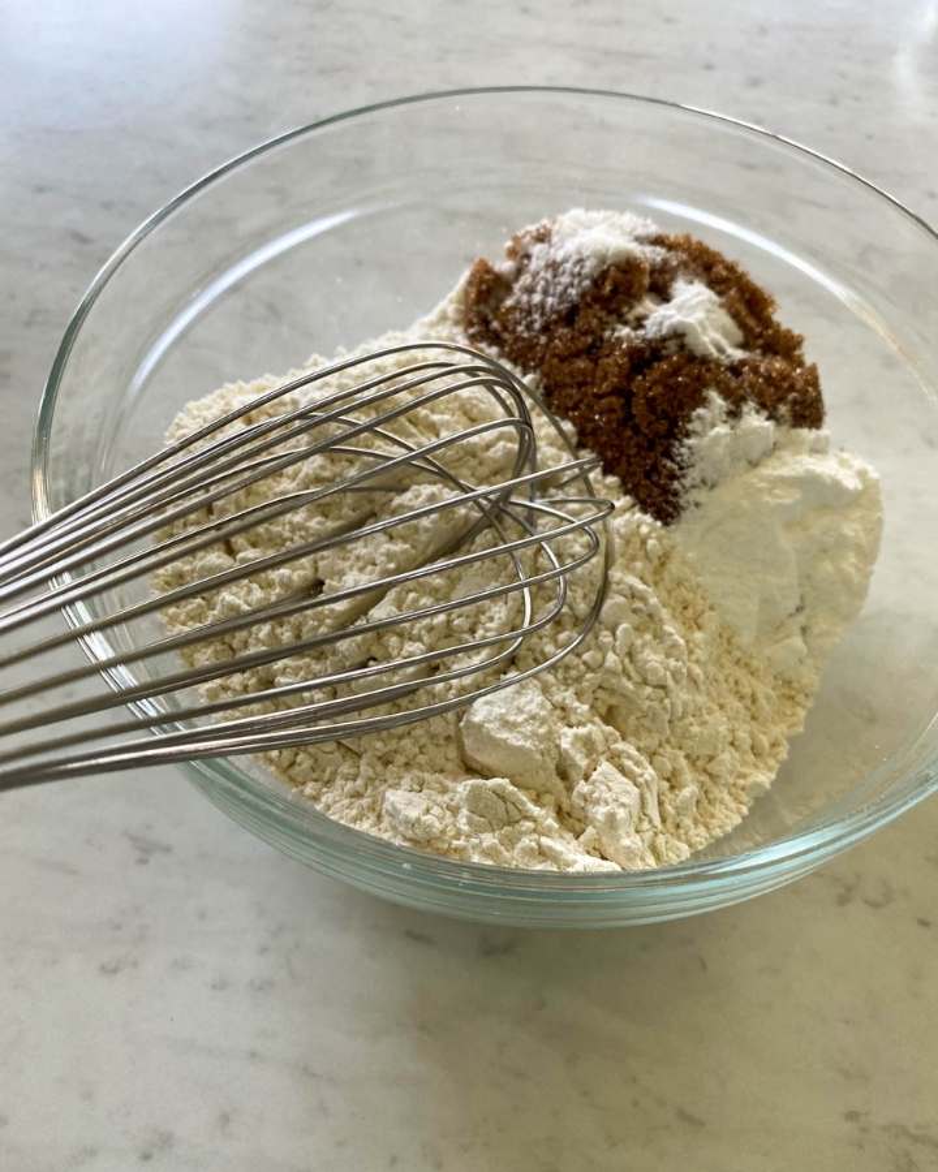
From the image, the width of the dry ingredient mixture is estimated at 15 cm.
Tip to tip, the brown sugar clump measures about 9 cm.
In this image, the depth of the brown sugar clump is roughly 42 cm.
